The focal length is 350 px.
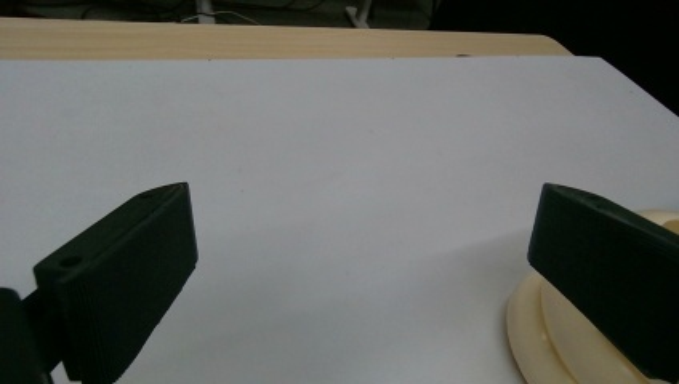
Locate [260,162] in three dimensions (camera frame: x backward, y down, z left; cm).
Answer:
(-25.8, -2.2, 5.9)

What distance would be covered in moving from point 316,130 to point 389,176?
0.073 metres

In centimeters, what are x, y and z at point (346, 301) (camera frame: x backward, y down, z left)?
(-21.0, 6.6, -0.4)

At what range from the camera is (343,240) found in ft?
0.770

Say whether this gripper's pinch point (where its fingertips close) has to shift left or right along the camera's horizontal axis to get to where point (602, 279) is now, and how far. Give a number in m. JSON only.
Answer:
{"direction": "right", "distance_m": 0.047}

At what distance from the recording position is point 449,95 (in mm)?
376

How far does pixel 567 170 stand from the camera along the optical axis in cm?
34.5

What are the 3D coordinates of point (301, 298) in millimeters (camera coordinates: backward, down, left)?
(-204, 62, 22)

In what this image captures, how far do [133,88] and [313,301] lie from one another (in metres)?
0.219

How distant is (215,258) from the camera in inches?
8.12

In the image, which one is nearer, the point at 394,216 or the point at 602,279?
the point at 602,279

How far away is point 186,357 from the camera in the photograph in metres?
0.172

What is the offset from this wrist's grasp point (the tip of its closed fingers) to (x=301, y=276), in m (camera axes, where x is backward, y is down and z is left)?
(-0.101, 0.049, 0.033)

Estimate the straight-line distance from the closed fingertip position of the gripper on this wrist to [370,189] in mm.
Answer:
157

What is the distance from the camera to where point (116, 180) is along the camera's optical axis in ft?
0.728

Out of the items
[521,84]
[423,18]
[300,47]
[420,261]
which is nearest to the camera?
[420,261]

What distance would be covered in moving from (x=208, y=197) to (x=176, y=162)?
0.038 m

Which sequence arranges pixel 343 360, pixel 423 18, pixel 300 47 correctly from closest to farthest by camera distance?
1. pixel 343 360
2. pixel 300 47
3. pixel 423 18

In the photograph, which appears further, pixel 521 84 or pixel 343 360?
pixel 521 84

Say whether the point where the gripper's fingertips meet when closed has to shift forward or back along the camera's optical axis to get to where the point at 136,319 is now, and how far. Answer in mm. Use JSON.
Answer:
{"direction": "back", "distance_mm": 44}

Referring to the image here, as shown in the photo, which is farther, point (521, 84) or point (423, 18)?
point (423, 18)

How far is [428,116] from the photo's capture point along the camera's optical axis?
0.343 meters

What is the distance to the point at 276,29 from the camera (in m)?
0.409

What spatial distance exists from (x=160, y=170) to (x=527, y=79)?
17.19 inches

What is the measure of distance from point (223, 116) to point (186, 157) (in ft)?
0.169

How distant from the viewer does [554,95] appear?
1.423 feet

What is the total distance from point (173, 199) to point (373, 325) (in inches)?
6.25
